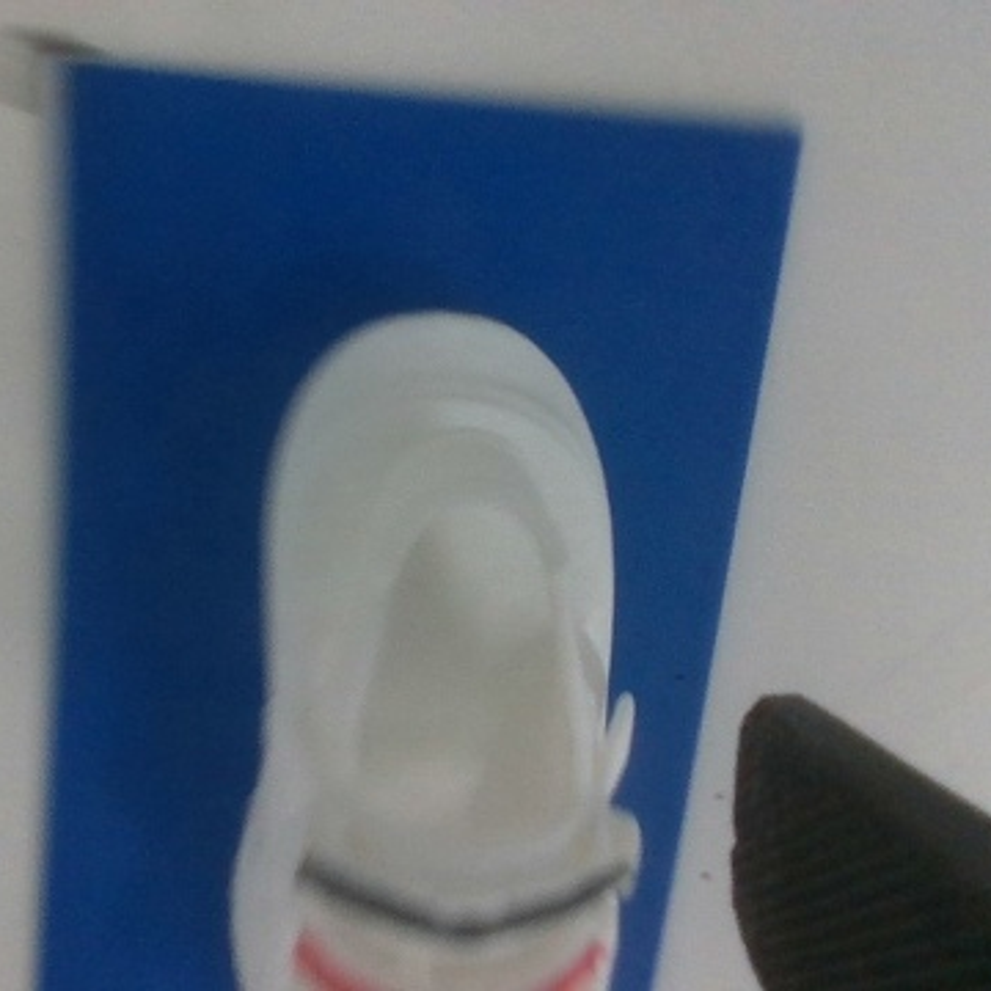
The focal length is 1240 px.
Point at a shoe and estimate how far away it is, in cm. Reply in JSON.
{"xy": [477, 670], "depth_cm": 18.2}
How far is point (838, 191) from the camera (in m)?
0.18
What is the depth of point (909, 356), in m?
0.18
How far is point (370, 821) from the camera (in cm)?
18.5
